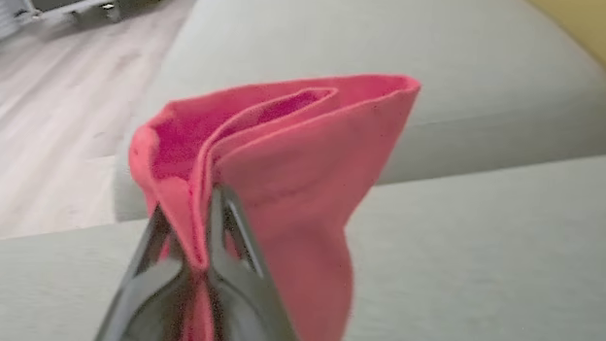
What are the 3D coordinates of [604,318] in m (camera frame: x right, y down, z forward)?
(0.137, 0.068, 0.254)

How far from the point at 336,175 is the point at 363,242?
19.7 cm

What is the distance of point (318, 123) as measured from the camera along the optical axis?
121 millimetres

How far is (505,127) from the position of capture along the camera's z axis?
496 millimetres

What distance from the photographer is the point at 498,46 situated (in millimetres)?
561

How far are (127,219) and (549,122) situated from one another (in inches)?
17.55

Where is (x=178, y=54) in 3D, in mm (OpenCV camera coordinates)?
(-203, -191, 762)

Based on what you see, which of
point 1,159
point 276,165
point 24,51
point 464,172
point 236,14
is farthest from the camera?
point 24,51

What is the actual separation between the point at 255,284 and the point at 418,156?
0.441m

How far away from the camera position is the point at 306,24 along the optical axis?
27.09 inches

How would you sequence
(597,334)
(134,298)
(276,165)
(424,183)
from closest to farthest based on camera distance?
(134,298), (276,165), (597,334), (424,183)

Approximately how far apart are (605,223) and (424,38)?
0.339 meters

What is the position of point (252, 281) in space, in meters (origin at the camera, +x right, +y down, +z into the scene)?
(-0.008, 0.018, 0.076)

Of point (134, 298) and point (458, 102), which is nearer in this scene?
point (134, 298)

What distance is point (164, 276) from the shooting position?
0.256ft

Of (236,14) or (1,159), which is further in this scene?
(1,159)

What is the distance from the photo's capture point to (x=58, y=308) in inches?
12.00

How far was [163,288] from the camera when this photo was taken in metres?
0.075

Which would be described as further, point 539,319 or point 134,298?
point 539,319

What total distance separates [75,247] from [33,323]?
0.300ft

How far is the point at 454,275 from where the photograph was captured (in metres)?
0.287

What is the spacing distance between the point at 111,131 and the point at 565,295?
4.390 feet

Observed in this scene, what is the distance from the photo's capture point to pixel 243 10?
0.827 meters
